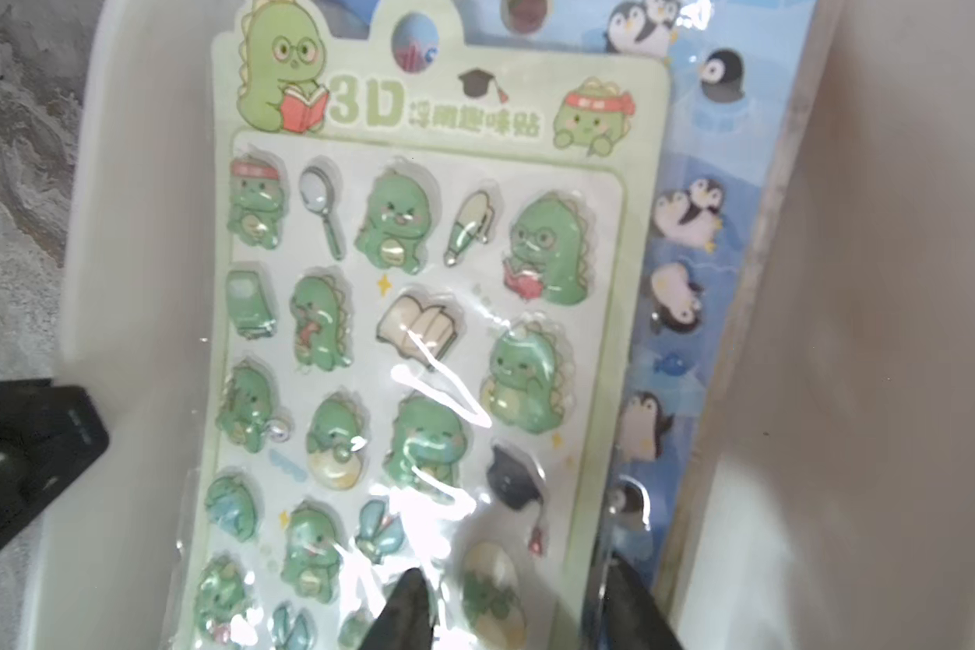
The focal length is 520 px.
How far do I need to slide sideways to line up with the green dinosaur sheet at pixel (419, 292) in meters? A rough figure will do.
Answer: 0.02 m to the left
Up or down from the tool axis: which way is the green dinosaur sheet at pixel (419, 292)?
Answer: up
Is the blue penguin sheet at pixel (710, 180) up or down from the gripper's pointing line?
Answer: up
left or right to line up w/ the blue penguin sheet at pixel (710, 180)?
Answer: right
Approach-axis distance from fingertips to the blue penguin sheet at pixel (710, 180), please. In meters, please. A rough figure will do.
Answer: 0.02 m
